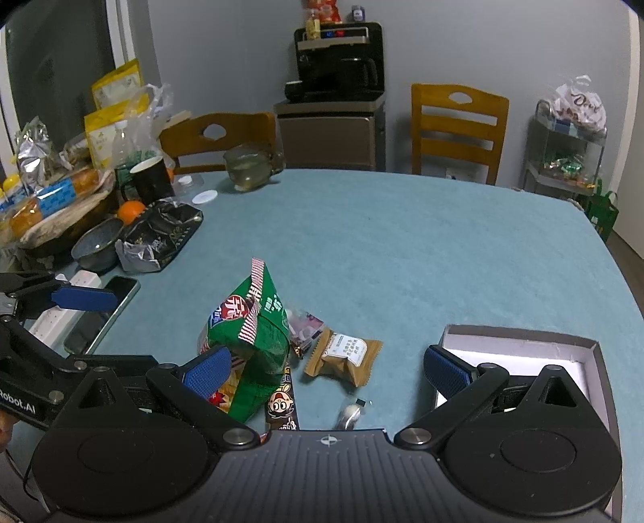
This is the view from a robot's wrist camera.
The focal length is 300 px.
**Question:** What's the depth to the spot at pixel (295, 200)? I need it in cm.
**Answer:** 58.7 centimeters

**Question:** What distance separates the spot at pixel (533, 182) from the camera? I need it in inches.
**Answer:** 47.0 inches

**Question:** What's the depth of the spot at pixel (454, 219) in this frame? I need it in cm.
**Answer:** 49.5 centimeters

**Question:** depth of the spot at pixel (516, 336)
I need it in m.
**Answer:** 0.277 meters

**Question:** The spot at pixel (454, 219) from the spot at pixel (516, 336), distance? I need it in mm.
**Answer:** 275 millimeters

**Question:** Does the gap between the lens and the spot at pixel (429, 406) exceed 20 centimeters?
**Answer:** yes

